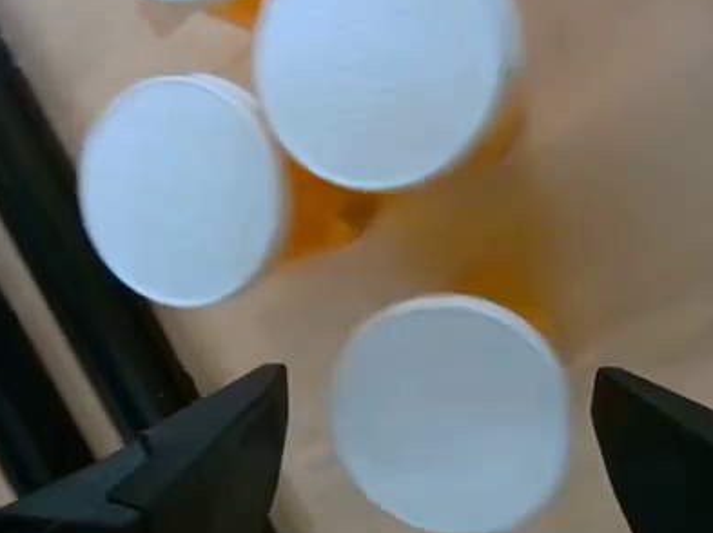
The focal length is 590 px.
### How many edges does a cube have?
A cube has 12 edges.

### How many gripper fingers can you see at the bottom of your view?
Two.

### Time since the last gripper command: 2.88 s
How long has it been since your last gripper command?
It has been 2.88 seconds since my last gripper command.

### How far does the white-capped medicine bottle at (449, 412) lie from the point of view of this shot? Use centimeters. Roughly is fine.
11 cm

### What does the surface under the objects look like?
A plain tan or light brown surface.

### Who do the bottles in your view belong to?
I can't tell from the photo.

